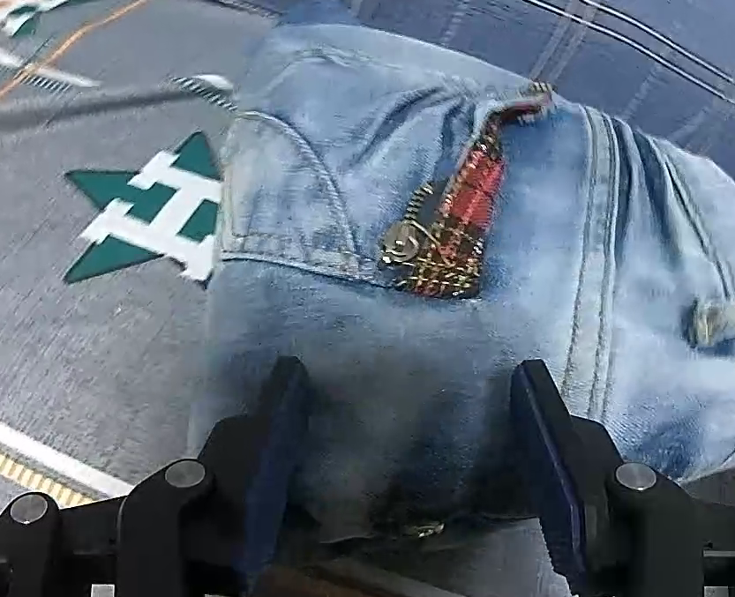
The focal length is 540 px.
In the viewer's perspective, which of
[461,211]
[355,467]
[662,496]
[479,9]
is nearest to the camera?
[662,496]

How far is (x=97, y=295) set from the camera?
18.9cm

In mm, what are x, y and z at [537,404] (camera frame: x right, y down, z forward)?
(32, 21, 99)

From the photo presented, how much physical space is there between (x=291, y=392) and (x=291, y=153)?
90mm

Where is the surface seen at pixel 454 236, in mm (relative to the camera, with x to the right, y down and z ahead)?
(25, -18, 156)

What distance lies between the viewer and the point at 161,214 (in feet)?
0.714

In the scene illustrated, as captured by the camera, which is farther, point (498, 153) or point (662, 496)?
point (498, 153)

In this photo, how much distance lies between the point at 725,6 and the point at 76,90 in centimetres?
44.6

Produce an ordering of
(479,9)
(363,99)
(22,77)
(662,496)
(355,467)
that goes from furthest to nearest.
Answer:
(479,9) > (22,77) > (363,99) > (355,467) > (662,496)

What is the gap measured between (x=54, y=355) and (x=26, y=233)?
0.057 meters

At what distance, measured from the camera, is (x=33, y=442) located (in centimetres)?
15.5

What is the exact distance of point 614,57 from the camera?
34.2 centimetres

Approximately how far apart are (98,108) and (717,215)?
280mm

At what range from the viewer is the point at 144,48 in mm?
272

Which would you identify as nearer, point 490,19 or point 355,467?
point 355,467

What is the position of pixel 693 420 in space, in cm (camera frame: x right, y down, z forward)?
(9.1, 3.7, 13.2)

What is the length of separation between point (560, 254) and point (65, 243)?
184 millimetres

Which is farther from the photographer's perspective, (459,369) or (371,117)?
(371,117)

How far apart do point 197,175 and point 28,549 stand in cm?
19.7

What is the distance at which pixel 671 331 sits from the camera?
0.473ft

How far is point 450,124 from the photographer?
175 millimetres

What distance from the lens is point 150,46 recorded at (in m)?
0.276

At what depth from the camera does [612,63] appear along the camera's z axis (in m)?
0.347
